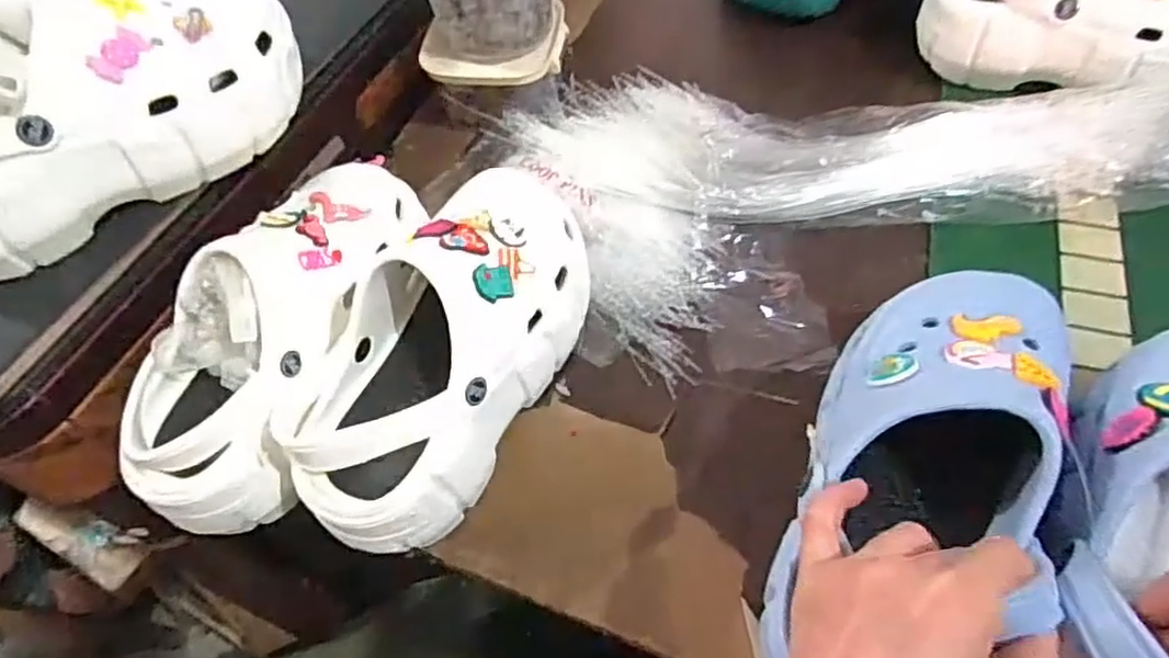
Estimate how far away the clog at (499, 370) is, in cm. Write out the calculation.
Edge pixels: (548, 186), (328, 532)
Actual size: about 24.5 cm
Size in the image = sqrt((548 - 328)^2 + (532 - 186)^2) = 410 px
Focal length: about 740 px
Depth = focal length * actual size / size in the image = 740 * 24.5 / 410 = 44.2 cm
